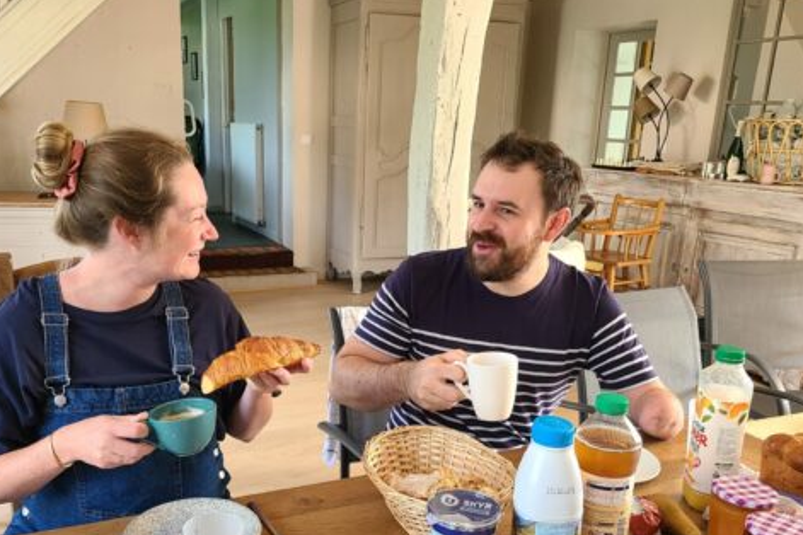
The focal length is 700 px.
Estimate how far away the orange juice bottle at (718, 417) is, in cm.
112.9
